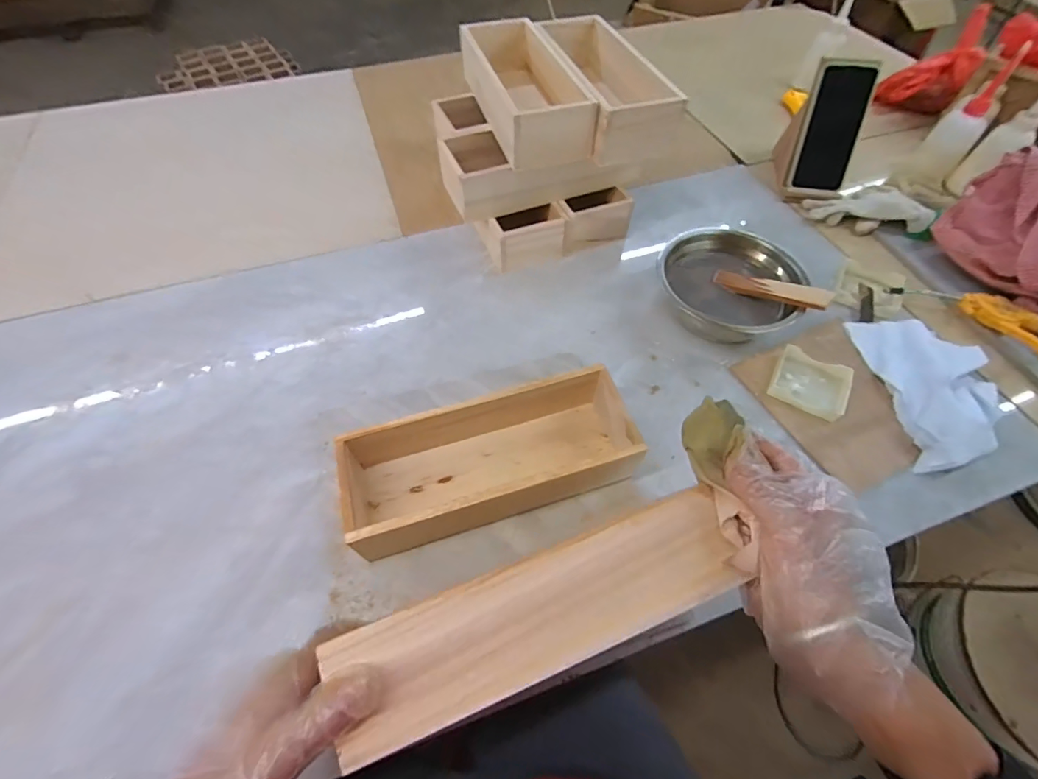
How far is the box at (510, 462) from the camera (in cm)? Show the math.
Edges: (339, 504), (628, 413)
Real span parallel to the image plane: about 29.2 cm
Span in the image = sqrt((628 - 339)^2 + (504 - 413)^2) = 303 px
Focal length: about 440 px
Depth = focal length * real span / span in the image = 440 * 29.2 / 303 = 42.4 cm
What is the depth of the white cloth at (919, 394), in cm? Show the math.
Edges: (894, 320), (964, 465)
Real span parallel to the image plane: about 17.8 cm
Span in the image = sqrt((964 - 894)^2 + (465 - 320)^2) = 161 px
Depth = focal length * real span / span in the image = 440 * 17.8 / 161 = 48.6 cm
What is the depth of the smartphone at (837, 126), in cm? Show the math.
Edges: (851, 60), (808, 192)
Real span parallel to the image plane: about 21.3 cm
Span in the image = sqrt((851 - 808)^2 + (192 - 60)^2) = 139 px
Depth = focal length * real span / span in the image = 440 * 21.3 / 139 = 67.4 cm
